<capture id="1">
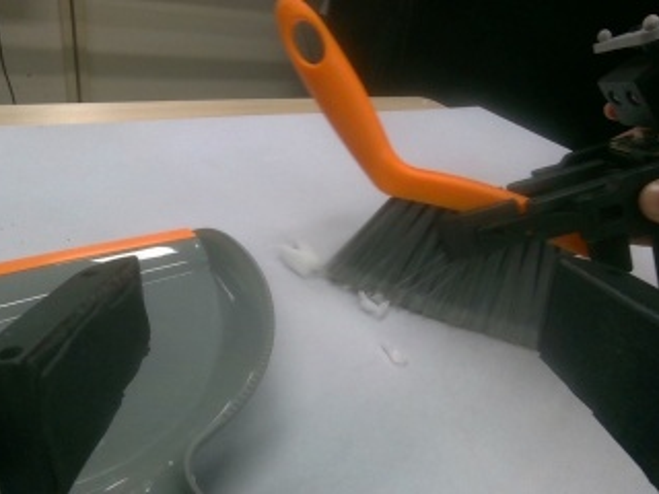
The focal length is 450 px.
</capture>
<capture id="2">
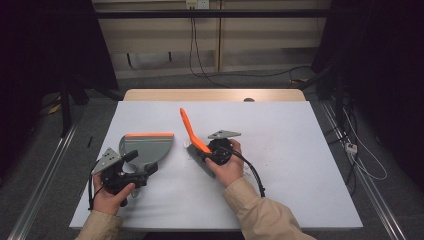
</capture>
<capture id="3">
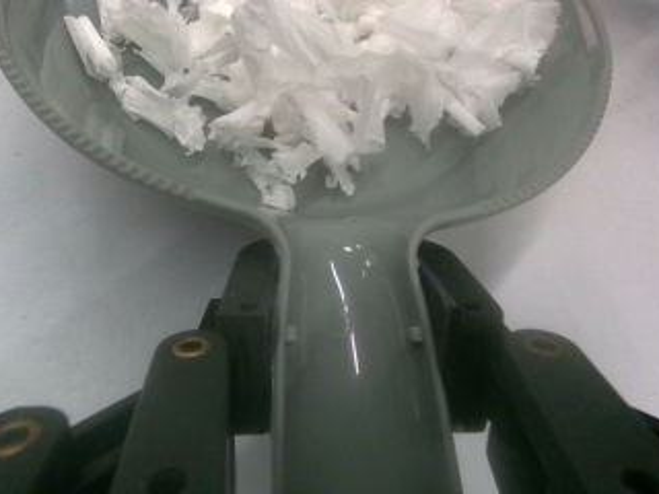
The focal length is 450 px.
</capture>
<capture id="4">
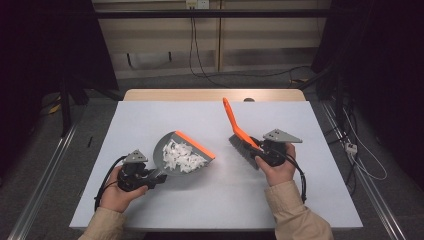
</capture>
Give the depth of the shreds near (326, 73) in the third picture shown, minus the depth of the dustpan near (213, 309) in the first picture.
-0.095 metres.
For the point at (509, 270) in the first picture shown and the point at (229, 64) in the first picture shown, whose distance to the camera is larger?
The point at (229, 64) in the first picture shown.
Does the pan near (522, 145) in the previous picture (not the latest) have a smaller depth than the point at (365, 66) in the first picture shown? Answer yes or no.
Yes.
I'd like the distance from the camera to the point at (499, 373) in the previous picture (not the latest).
0.071 metres.
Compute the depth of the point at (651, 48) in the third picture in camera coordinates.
0.273 metres.
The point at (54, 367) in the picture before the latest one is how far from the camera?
0.119 metres.
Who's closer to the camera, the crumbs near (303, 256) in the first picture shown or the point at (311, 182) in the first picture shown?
The crumbs near (303, 256) in the first picture shown.
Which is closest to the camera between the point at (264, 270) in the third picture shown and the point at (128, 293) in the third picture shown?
The point at (264, 270) in the third picture shown.
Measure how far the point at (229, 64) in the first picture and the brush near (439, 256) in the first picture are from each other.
1.492 metres.
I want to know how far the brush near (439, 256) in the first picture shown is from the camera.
0.256 metres.
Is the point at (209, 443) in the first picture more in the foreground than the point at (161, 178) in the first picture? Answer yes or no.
Yes.
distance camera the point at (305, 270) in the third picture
0.091 metres.
